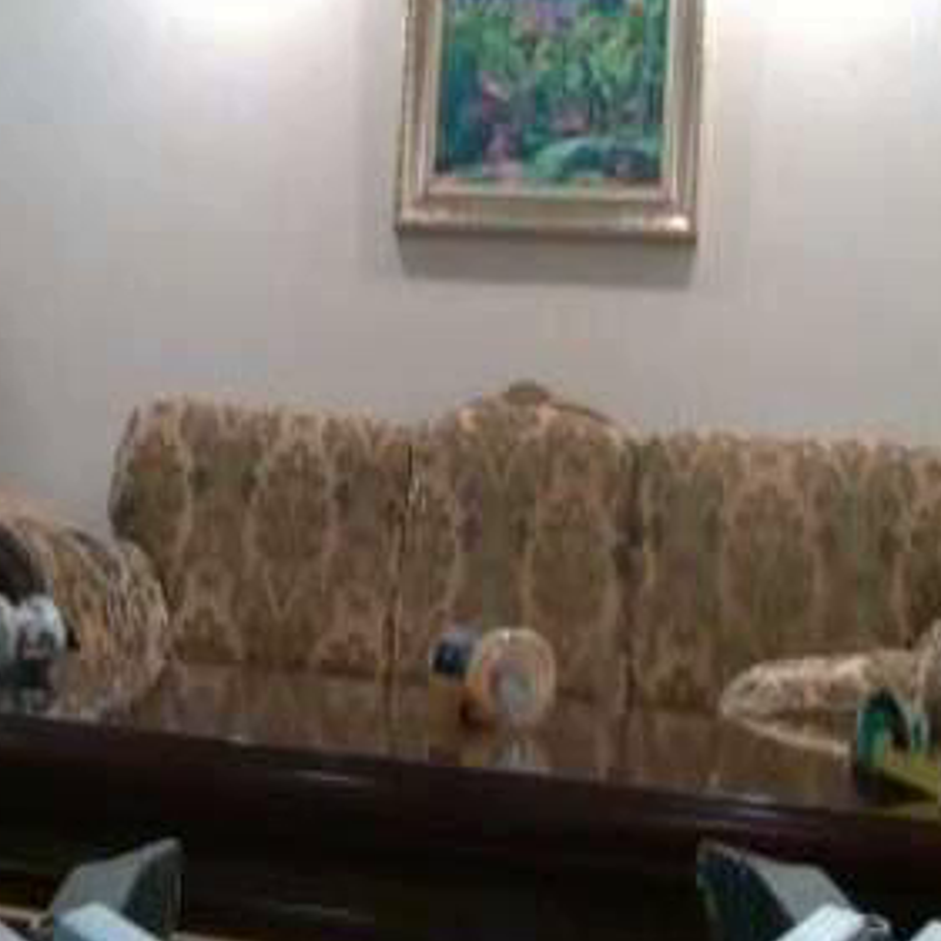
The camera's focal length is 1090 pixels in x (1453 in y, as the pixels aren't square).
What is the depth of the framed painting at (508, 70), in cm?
279.4
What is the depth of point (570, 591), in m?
2.380
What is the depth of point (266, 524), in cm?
253.7
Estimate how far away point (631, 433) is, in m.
2.700
